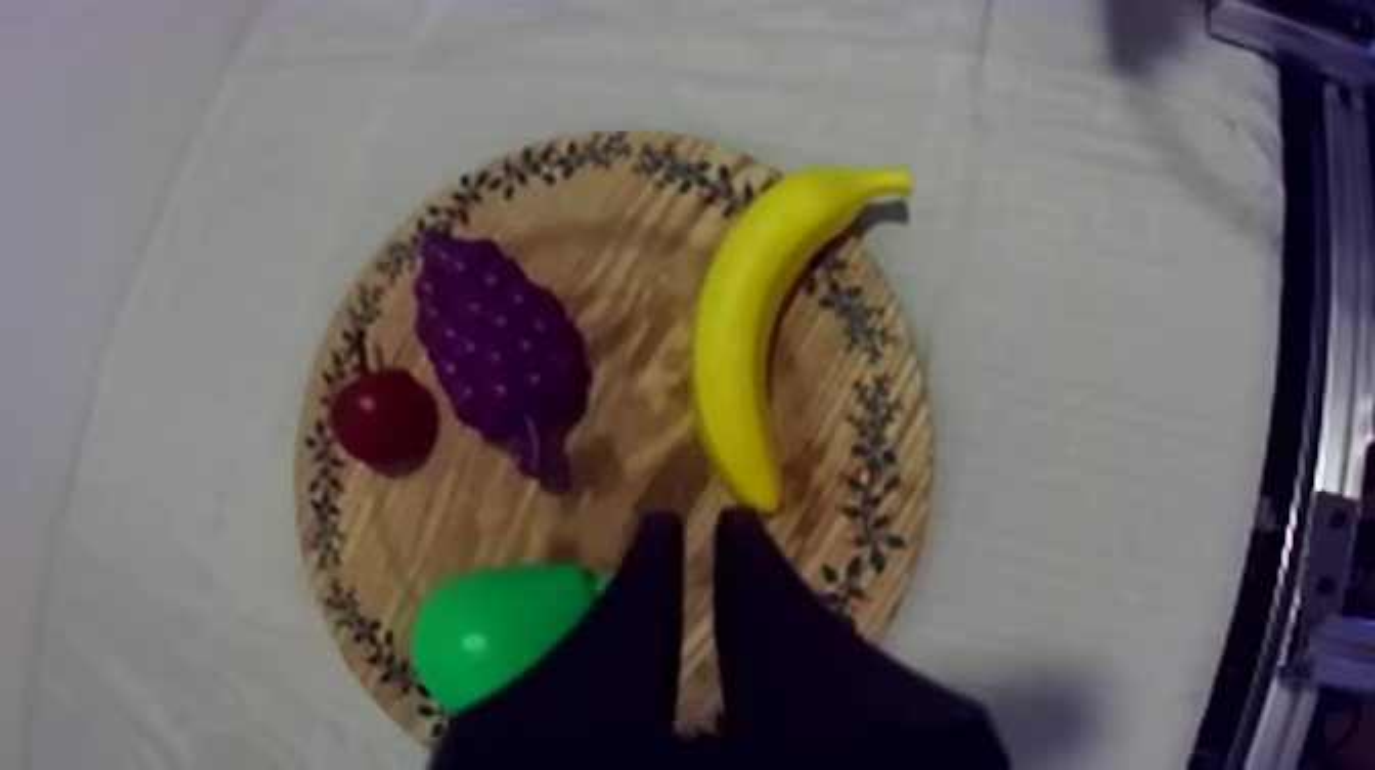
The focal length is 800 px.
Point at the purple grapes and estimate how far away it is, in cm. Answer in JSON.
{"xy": [504, 349], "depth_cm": 34.0}
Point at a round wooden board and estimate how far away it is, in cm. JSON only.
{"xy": [880, 492], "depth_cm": 32.9}
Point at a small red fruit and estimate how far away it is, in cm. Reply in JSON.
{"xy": [383, 416], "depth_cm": 36.7}
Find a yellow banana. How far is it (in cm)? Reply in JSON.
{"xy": [747, 328], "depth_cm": 33.3}
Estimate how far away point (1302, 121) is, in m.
0.310
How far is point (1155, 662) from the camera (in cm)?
28.0
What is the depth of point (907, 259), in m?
0.355
